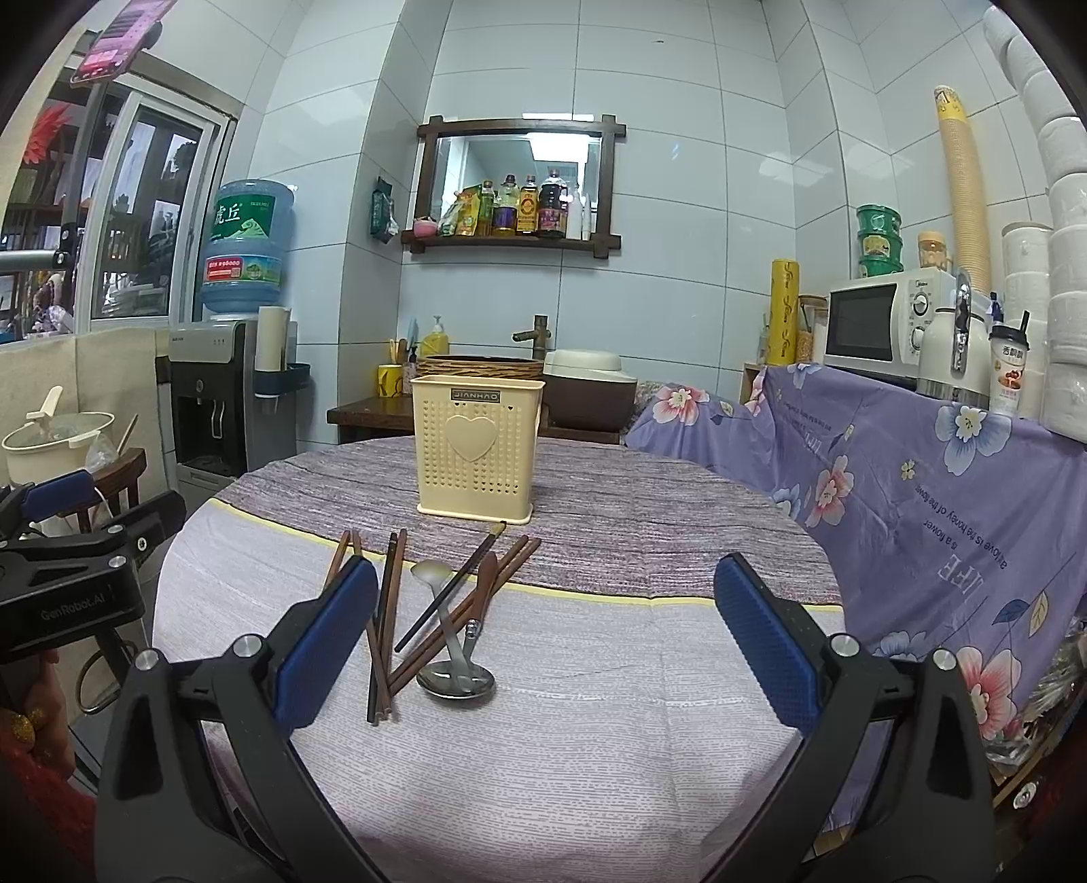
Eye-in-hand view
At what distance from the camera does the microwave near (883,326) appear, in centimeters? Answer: about 70.7 cm
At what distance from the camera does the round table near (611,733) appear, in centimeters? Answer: about 18.7 cm
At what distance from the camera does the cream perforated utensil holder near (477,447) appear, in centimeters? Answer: about 44.1 cm
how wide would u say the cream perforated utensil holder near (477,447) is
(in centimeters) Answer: about 13.2 cm
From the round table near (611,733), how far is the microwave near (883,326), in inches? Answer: about 39.7 in
